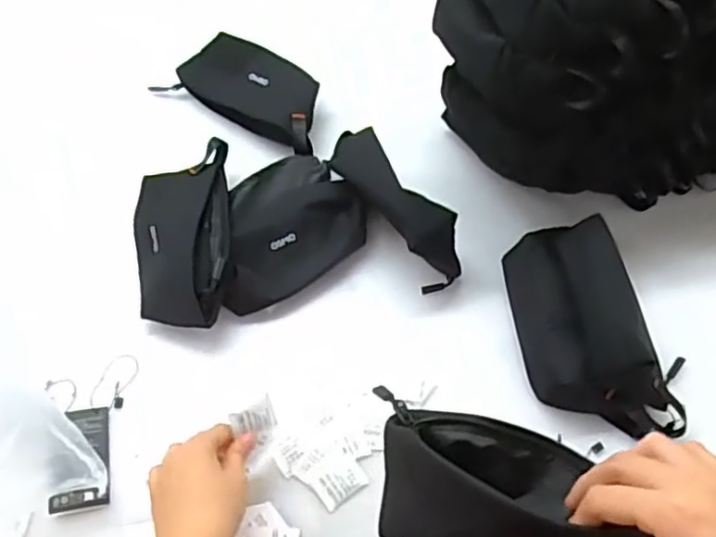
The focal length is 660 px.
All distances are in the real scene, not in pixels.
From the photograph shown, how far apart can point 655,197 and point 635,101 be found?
13.8 centimetres

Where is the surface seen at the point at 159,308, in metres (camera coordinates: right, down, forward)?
(-0.196, 0.040, 0.668)

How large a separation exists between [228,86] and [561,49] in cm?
42.2

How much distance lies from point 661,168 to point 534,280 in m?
0.164

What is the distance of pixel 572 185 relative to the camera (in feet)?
2.140

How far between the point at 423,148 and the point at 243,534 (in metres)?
0.439

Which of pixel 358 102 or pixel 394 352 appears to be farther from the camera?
pixel 358 102

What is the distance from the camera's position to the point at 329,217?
692mm

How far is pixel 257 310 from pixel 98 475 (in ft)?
0.670

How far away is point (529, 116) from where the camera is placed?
0.585 m

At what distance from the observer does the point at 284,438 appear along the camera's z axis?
60.6 cm

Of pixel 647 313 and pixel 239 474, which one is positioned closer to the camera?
pixel 239 474

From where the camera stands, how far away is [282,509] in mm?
583

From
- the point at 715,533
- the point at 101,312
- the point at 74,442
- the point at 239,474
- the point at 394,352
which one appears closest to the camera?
the point at 715,533

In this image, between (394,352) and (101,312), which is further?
(101,312)

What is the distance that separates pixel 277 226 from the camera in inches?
27.05

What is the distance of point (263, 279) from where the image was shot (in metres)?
0.671

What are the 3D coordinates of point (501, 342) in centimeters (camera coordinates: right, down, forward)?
(13.9, 7.1, 63.1)

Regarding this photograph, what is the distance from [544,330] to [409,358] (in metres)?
0.132

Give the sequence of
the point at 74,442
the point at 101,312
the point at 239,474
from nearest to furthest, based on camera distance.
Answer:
the point at 239,474, the point at 74,442, the point at 101,312

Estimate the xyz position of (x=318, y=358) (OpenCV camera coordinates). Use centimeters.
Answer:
(-3.9, 8.9, 65.2)

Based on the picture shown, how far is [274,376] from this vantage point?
2.135ft

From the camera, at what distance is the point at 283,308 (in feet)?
2.224
